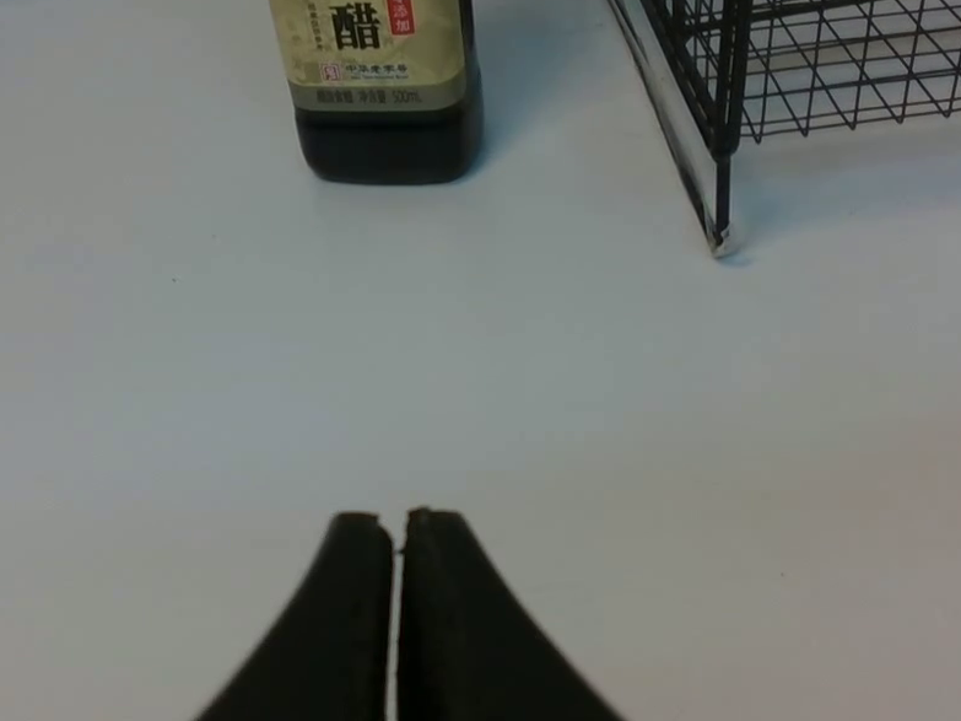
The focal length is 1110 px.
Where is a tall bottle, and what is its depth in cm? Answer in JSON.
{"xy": [382, 48], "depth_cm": 34.1}
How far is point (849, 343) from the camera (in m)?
0.301
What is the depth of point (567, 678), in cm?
8.3
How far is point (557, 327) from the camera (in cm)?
32.2
